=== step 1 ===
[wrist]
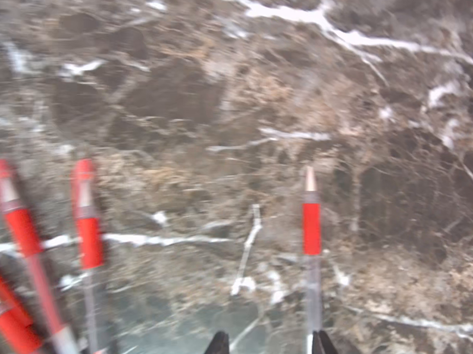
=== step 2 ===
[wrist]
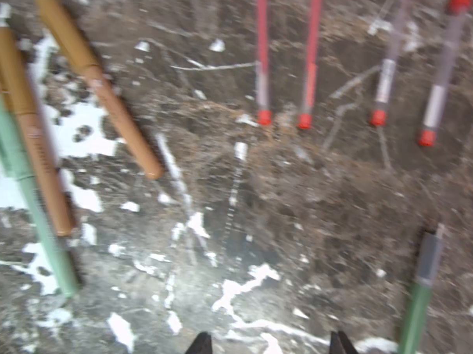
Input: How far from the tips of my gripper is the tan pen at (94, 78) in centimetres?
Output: Around 17.7 cm.
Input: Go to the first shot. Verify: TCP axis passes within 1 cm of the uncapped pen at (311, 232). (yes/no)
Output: No.
